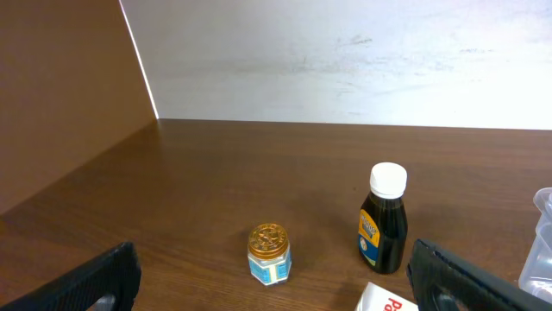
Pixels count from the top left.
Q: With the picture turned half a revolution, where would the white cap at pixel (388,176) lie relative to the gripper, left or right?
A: Left
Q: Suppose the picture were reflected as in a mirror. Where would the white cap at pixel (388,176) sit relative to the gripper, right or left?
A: Left
